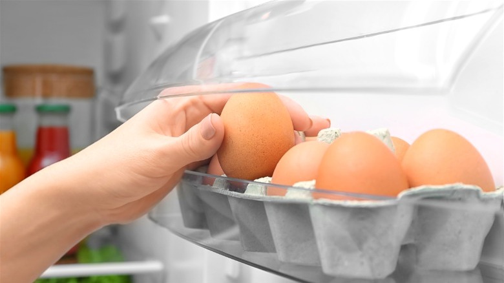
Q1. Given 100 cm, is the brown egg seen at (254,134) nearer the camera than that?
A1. yes

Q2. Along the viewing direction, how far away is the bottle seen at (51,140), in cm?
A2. 138.4

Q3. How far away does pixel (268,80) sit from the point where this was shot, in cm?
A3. 50.0

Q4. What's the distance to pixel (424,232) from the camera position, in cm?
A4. 48.4

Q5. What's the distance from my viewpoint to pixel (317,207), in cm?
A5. 48.4

